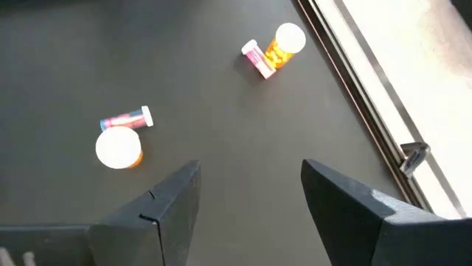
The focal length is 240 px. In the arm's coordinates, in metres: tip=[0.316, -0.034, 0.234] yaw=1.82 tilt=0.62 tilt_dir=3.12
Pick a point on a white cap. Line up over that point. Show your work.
White cap: pixel (119, 144)
Going straight down, the gripper lands at: (210, 185)
Offset right in the image ≈ -0.109 m
Offset up in the image ≈ 0.041 m
Image right, in the arm's axes = (cos(yaw), sin(yaw)) = (cos(1.82), sin(1.82)) = (-0.247, 0.969)
Image up, in the arm's axes = (-sin(yaw), cos(yaw)) = (-0.969, -0.247)
Move = offset right × image right + offset up × image up = -0.109 × (-0.247, 0.969) + 0.041 × (-0.969, -0.247) = (-0.013, -0.116) m
New position = tip + move = (0.316, -0.034) + (-0.013, -0.116) = (0.303, -0.150) m
Distance to move = √((-0.013)² + (-0.116)²) = 0.117 m
Lined up already (within 0.02 m)? 0.117 ≥ 0.02, so no
